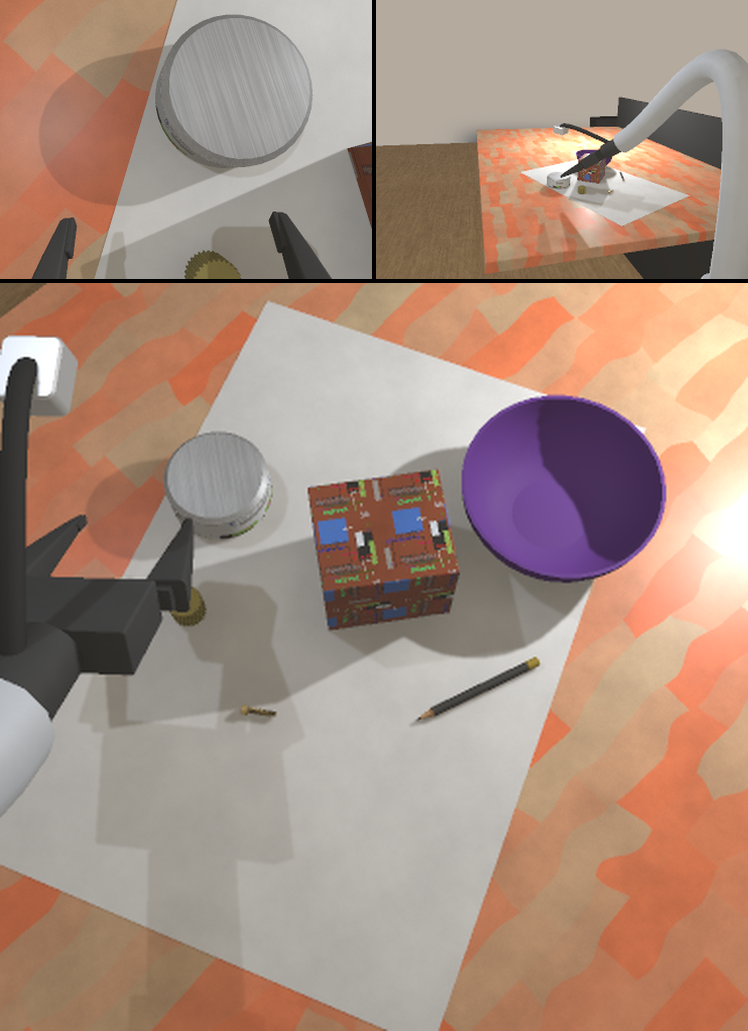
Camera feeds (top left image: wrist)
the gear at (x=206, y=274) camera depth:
0.185 meters
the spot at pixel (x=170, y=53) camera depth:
0.184 meters
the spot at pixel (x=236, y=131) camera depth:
0.184 meters
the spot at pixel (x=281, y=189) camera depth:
0.223 meters
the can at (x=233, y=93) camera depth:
0.186 meters
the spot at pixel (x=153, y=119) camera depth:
0.211 meters
